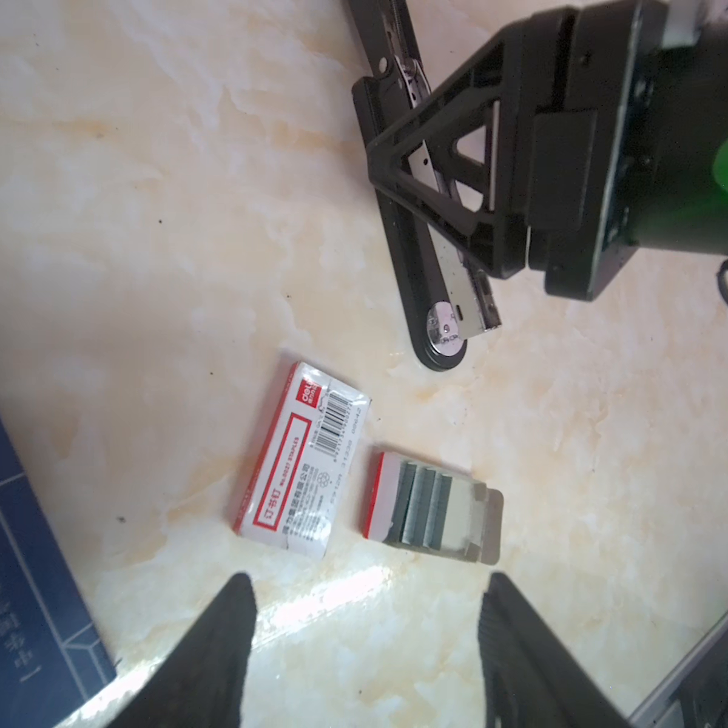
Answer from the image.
Query: State the lateral offset of the white-and-red box at (295, 460) with respect to the gripper tips.
Result: 1.1 inches to the left
Query: Work out how far the gripper fingertips are from the little open tray at (482, 524).
Result: ~5.9 inches
Query: Operator question: is the staples at (424, 503) on the right of the gripper? True or false?
Result: true
